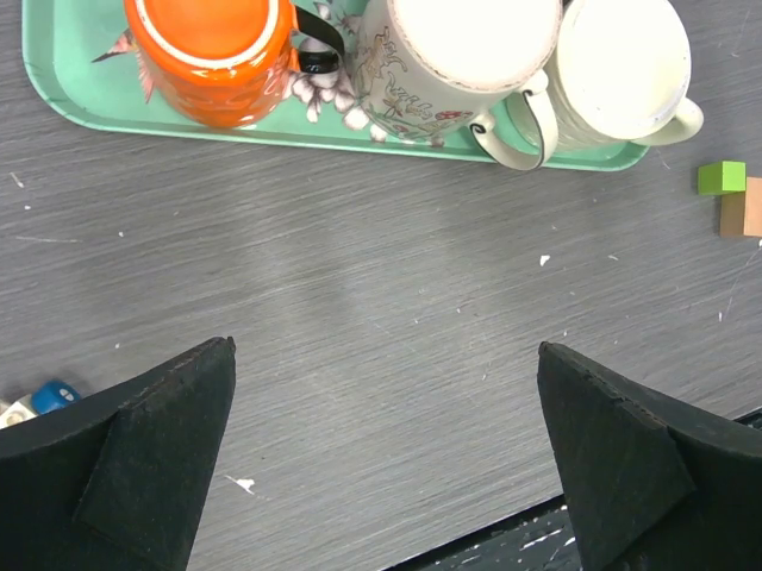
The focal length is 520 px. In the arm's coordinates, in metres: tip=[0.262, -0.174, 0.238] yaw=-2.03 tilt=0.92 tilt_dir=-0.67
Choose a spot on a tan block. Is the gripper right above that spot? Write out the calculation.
Tan block: at (742, 205)
Where the gripper would land: (306, 321)
Offset right in the image ≈ 0.364 m
Offset up in the image ≈ 0.096 m
Image right, in the arm's axes = (cos(yaw), sin(yaw)) = (cos(-2.03), sin(-2.03)) = (-0.443, -0.896)
Image up, in the arm's axes = (-sin(yaw), cos(yaw)) = (0.896, -0.443)
Move = offset right × image right + offset up × image up = 0.364 × (-0.443, -0.896) + 0.096 × (0.896, -0.443) = (-0.075, -0.369) m
New position = tip + move = (0.262, -0.174) + (-0.075, -0.369) = (0.187, -0.543) m
Distance to move = √((-0.075)² + (-0.369)²) = 0.377 m
Lined up (within 0.02 m)? 0.377 ≥ 0.02, so no
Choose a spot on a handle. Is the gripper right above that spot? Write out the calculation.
Handle: at (682, 125)
Where the gripper would land: (306, 321)
Offset right in the image ≈ 0.252 m
Offset up in the image ≈ 0.138 m
Image right, in the arm's axes = (cos(yaw), sin(yaw)) = (cos(-2.03), sin(-2.03)) = (-0.443, -0.896)
Image up, in the arm's axes = (-sin(yaw), cos(yaw)) = (0.896, -0.443)
Move = offset right × image right + offset up × image up = 0.252 × (-0.443, -0.896) + 0.138 × (0.896, -0.443) = (0.012, -0.287) m
New position = tip + move = (0.262, -0.174) + (0.012, -0.287) = (0.274, -0.461) m
Distance to move = √(0.012² + (-0.287)²) = 0.287 m
Lined up (within 0.02 m)? 0.287 ≥ 0.02, so no
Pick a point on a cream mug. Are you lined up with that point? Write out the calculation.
Cream mug: at (619, 64)
Where the gripper would land: (306, 321)
Offset right in the image ≈ 0.185 m
Offset up in the image ≈ 0.164 m
Image right, in the arm's axes = (cos(yaw), sin(yaw)) = (cos(-2.03), sin(-2.03)) = (-0.443, -0.896)
Image up, in the arm's axes = (-sin(yaw), cos(yaw)) = (0.896, -0.443)
Move = offset right × image right + offset up × image up = 0.185 × (-0.443, -0.896) + 0.164 × (0.896, -0.443) = (0.065, -0.238) m
New position = tip + move = (0.262, -0.174) + (0.065, -0.238) = (0.327, -0.412) m
Distance to move = √(0.065² + (-0.238)²) = 0.247 m
Lined up (within 0.02 m)? 0.247 ≥ 0.02, so no
